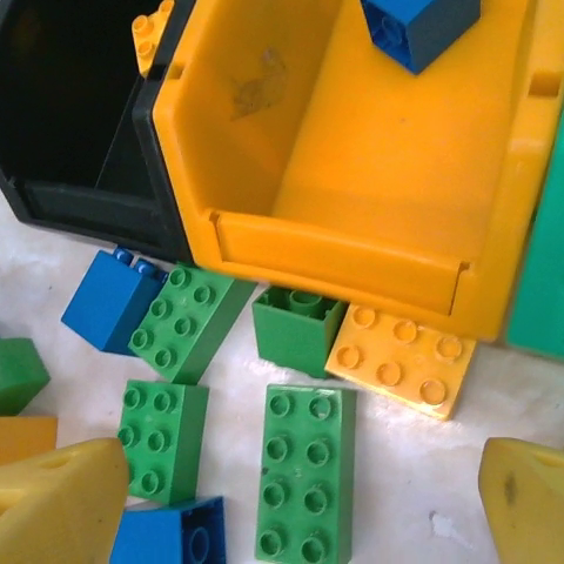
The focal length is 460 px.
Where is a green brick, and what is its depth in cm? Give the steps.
Position in the image: (304, 519)
Opposite edges: (263, 473), (353, 478)
Span in pixels = √((353 - 263)² + (478 - 473)²) = 90 px
True span ≈ 3.4 cm
Depth = focal length · true span / span in pixels = 460 · 3.4 / 90 = 17.4 cm
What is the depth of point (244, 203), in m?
0.196
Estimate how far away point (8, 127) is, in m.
0.221
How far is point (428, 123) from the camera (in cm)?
20.1
